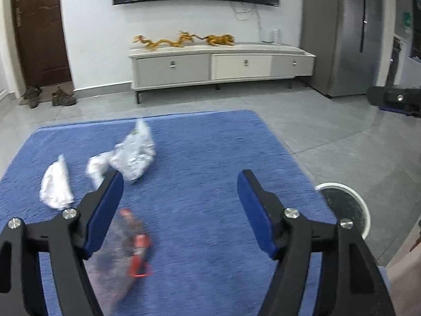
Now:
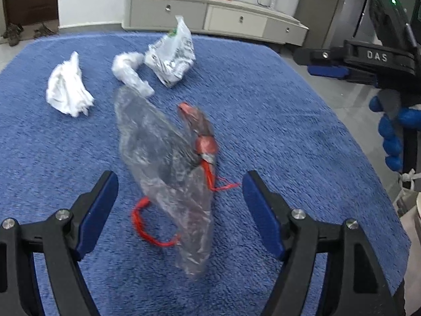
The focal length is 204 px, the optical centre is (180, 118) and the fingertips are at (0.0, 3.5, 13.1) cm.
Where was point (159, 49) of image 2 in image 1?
[126, 147]
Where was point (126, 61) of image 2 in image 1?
[94, 166]
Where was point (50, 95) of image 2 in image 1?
[42, 194]
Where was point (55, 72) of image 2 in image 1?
[47, 172]
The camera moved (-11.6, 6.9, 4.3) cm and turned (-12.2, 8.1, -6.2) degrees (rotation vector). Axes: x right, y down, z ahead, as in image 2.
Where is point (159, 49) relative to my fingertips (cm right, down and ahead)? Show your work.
Match in image 1: (126, 147)
Lens distortion: small
With the camera's turn undone = (126, 147) rotated by (12.2, -8.1, 6.2) degrees = (93, 96)
Parallax in x = 93 − 159 = -66 px
Pixels from centre = 93 − 180 = -87 px
Depth = (focal length × move right − pixels from centre × move ahead) ÷ parallax = (204 × (-11.6) − (-87) × 4.3) ÷ (-66) = (-2366.4 − (-374.1)) ÷ (-66) = -1992.3 ÷ (-66) = 30.2 cm
Right of the camera ≈ -3.2 cm
Down from the camera ≈ -10.7 cm
From the fingertips = (right, down, depth) − fingertips = (-3.2, -10.7, 30.2) − (0.0, 3.5, 13.1) = (-3.2, -14.2, 17.1) cm
If I closed now, would that point be between the fingertips? no
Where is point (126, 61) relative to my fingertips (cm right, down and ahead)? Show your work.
Match in image 1: (94, 166)
Lens distortion: too large to triangulate
Depth ≈ 25.3 cm
Right of the camera ≈ -7.1 cm
Down from the camera ≈ -7.4 cm
From the fingertips = (right, down, depth) − fingertips = (-7.1, -7.4, 25.3) − (0.0, 3.5, 13.1) = (-7.1, -10.9, 12.2) cm
If I closed now, would that point be between the fingertips? no
